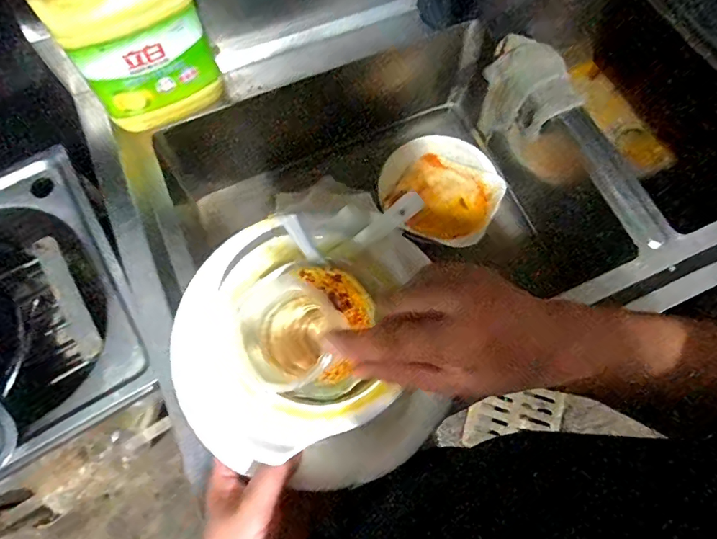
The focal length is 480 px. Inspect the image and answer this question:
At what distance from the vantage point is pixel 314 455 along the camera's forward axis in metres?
0.345

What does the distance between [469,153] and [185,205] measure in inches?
19.16

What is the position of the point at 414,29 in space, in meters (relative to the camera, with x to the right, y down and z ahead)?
(0.090, -0.386, 0.767)

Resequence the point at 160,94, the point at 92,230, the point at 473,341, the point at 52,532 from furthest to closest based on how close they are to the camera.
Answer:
the point at 52,532, the point at 92,230, the point at 160,94, the point at 473,341

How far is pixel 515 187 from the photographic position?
32.70 inches

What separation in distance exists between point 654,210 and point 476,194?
0.279 metres

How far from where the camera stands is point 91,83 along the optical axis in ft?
1.726

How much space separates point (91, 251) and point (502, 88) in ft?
2.045

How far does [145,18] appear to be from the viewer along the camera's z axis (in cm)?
49.2

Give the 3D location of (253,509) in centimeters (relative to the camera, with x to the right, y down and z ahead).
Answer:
(-6.9, 15.6, 31.0)

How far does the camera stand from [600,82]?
3.032ft

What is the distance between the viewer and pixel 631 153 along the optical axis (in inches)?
37.71

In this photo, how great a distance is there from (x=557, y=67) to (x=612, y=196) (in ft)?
0.665

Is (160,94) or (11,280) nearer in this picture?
(160,94)

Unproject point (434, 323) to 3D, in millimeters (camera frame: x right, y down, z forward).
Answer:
(41, 29, 254)

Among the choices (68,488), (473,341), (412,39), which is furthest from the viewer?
(68,488)

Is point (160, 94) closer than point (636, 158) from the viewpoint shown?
Yes

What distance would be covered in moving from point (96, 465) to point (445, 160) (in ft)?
2.846

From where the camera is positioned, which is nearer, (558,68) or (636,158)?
(558,68)

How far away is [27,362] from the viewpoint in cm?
64.1

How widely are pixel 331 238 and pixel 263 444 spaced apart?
156mm

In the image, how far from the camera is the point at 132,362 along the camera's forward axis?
60.5 cm

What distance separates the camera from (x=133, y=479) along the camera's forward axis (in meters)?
0.942
